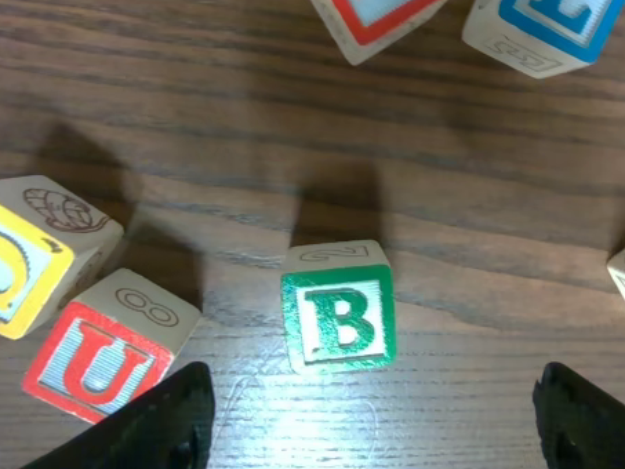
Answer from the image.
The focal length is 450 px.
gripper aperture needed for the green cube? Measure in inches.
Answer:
1.2
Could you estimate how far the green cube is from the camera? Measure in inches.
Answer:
4.7
